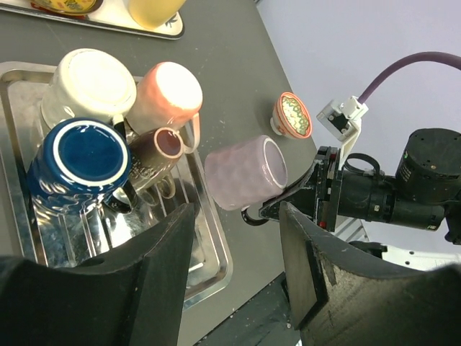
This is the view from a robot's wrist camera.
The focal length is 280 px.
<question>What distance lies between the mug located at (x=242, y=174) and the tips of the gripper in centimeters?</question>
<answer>19.9 centimetres</answer>
